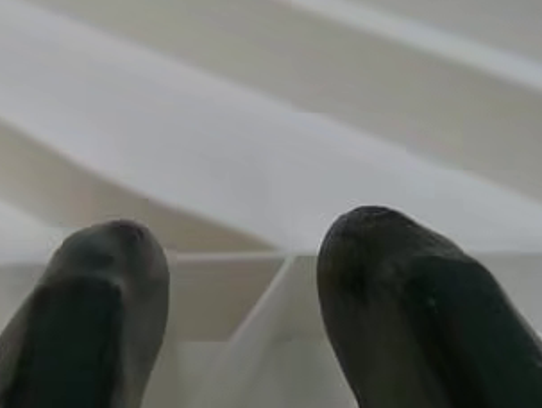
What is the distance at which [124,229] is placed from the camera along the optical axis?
0.304 ft

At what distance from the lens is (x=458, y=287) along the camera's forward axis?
0.242 ft

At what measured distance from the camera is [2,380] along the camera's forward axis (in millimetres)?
62

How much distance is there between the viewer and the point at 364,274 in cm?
8.4

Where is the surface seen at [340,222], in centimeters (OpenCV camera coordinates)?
(1.0, 0.3, 10.5)

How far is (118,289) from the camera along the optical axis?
0.072m

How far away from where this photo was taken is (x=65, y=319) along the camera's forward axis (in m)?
0.066

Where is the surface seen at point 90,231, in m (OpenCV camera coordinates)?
(-0.023, 0.004, 0.091)

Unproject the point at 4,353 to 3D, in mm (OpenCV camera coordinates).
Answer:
(-25, 14, 66)

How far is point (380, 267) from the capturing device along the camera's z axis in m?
0.081

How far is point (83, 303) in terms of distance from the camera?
0.068m

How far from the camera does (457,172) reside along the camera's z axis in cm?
17.5
